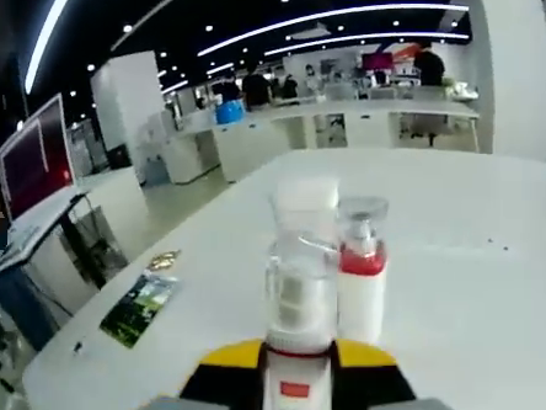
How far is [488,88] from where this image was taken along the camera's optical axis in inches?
60.66

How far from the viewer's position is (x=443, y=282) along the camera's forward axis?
28.2cm

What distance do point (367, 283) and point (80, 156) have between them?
17.912 feet

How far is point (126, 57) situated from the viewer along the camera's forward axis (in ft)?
11.48

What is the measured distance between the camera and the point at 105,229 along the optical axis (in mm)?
1713

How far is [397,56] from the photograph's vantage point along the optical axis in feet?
13.02

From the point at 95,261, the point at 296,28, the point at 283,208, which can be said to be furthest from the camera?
the point at 296,28

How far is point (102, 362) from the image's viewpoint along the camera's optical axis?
268 mm

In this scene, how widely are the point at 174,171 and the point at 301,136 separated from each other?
6.678ft

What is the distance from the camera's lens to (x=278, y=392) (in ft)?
0.34

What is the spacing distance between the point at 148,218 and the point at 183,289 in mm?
1817

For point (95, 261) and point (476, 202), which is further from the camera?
point (95, 261)

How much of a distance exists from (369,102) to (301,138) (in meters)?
0.96

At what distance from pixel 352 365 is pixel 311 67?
19.248ft

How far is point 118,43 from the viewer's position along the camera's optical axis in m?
3.15

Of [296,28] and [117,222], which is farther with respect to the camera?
[296,28]

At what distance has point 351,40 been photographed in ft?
15.30

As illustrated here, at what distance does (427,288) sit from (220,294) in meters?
0.30

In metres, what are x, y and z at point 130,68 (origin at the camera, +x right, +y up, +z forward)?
(-2.569, 2.467, 3.620)

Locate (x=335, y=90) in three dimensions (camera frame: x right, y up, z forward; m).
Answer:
(1.123, 2.183, 4.436)

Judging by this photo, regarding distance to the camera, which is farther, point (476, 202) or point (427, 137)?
point (427, 137)

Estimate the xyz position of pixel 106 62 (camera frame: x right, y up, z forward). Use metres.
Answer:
(-2.923, 2.512, 3.255)

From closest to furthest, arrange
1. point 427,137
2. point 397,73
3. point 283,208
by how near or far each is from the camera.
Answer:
1. point 283,208
2. point 427,137
3. point 397,73
